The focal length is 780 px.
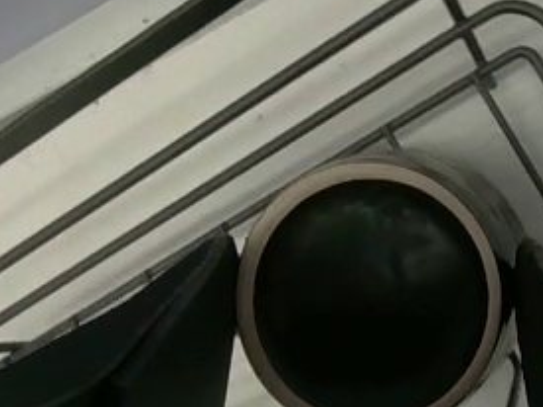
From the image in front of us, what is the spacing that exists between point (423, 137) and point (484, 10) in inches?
2.29

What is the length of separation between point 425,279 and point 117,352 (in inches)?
2.55

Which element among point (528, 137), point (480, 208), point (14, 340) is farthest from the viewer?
point (14, 340)

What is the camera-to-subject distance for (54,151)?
297 mm

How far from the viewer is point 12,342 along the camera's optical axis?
11.86 inches

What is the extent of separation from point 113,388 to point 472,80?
6.94 inches

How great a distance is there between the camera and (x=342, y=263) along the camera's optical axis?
0.142m

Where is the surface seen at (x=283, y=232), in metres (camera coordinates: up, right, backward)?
(-0.005, 0.003, -0.144)

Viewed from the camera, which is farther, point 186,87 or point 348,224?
point 186,87

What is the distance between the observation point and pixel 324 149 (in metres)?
0.254

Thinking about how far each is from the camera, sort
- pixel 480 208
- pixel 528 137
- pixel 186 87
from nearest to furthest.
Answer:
pixel 480 208 → pixel 528 137 → pixel 186 87

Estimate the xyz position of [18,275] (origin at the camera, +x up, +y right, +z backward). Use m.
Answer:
(-0.026, -0.091, -0.303)

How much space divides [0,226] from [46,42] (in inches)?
2.84

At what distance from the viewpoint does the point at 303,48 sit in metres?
0.257

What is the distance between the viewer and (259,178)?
264 millimetres

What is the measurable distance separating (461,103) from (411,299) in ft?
0.368

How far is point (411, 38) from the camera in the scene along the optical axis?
0.241 meters

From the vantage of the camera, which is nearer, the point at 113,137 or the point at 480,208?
the point at 480,208

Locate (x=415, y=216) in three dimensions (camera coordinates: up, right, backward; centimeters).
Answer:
(-0.2, 2.6, -13.7)

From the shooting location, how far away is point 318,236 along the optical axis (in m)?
0.143

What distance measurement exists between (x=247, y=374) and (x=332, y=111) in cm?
9.2

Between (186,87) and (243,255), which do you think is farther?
(186,87)

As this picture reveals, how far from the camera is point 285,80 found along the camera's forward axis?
10.06 inches
